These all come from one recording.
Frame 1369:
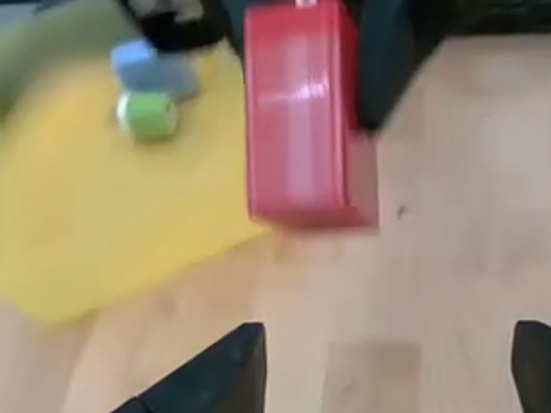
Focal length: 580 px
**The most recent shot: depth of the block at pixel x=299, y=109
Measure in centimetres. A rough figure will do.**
around 14 centimetres

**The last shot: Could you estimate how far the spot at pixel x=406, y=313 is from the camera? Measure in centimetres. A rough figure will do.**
around 31 centimetres

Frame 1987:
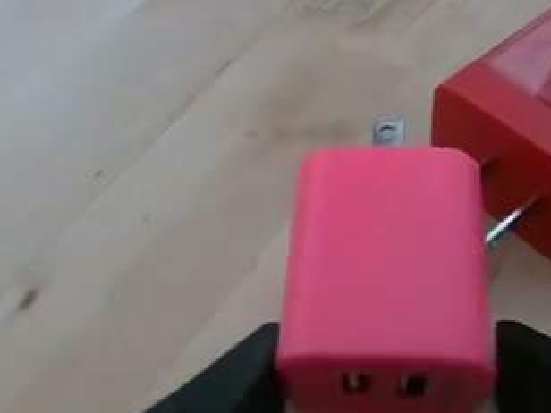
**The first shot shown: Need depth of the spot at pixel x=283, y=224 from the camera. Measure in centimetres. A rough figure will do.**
around 15 centimetres

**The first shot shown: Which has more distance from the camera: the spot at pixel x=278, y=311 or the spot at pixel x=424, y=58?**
the spot at pixel x=278, y=311

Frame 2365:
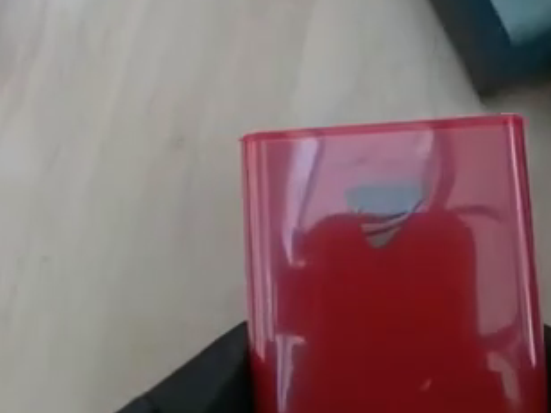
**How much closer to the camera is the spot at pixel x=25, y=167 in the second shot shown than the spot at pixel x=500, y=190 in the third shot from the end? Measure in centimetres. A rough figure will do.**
19 centimetres

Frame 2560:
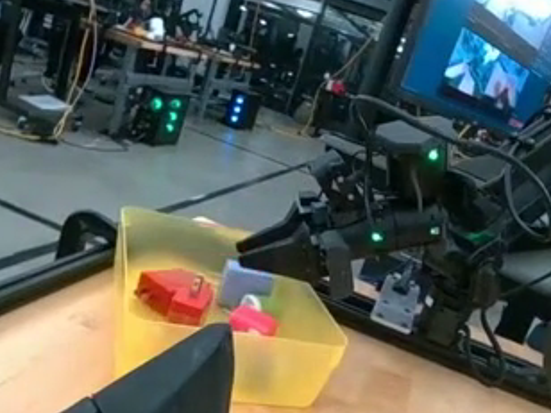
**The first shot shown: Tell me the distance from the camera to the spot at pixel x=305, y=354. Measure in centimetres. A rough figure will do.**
around 30 centimetres

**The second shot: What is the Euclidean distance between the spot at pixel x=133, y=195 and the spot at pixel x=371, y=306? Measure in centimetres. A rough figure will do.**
around 9 centimetres

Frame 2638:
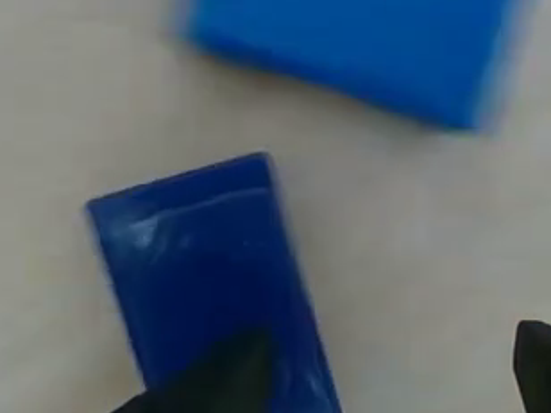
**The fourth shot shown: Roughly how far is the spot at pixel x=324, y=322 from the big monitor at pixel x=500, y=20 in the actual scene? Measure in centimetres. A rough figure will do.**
around 94 centimetres

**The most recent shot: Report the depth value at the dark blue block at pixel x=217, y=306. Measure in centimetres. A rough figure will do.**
around 11 centimetres

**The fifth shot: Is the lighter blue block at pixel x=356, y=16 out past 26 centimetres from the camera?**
no

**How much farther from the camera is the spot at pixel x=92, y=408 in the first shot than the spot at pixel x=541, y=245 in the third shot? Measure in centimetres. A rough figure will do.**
20 centimetres

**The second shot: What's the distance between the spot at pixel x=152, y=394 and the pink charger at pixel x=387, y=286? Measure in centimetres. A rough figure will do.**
around 6 centimetres

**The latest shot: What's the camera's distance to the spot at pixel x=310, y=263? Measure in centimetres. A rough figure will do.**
around 13 centimetres

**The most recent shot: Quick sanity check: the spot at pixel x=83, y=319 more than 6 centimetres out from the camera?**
yes

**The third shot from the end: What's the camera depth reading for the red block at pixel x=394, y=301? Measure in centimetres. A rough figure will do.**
around 9 centimetres

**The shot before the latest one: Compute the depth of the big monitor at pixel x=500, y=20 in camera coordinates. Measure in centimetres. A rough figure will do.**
around 119 centimetres

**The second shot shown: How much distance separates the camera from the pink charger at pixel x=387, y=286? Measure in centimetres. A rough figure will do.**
around 9 centimetres

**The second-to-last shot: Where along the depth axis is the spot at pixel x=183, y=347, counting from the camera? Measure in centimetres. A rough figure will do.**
around 9 centimetres

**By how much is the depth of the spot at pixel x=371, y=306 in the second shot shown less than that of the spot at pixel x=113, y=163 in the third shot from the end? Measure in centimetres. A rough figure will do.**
4 centimetres

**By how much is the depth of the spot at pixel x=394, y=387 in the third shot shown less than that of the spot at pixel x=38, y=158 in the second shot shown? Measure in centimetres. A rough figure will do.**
8 centimetres

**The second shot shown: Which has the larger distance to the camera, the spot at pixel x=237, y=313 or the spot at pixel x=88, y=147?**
the spot at pixel x=88, y=147

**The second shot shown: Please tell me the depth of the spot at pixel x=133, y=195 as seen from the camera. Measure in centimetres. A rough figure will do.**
around 15 centimetres

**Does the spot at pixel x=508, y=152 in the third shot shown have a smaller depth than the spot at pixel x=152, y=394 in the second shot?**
yes

